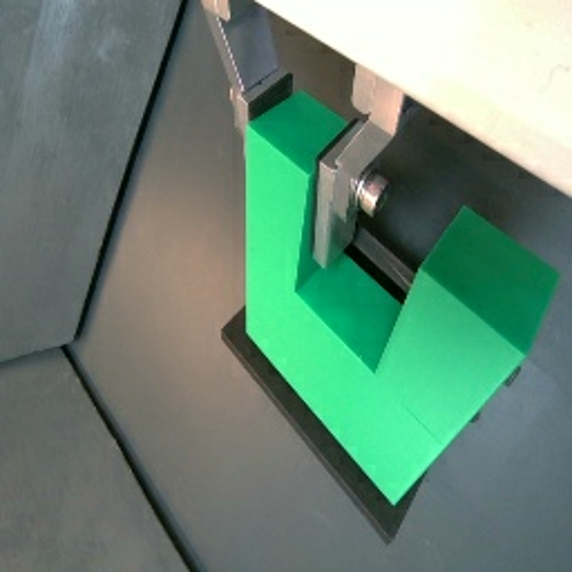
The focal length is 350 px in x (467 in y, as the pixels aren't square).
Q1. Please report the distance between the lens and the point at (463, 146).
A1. About 18 cm

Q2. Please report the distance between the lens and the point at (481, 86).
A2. About 6 cm

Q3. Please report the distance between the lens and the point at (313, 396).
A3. About 17 cm

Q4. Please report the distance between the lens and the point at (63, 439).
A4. About 30 cm

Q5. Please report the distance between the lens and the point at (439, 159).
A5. About 18 cm

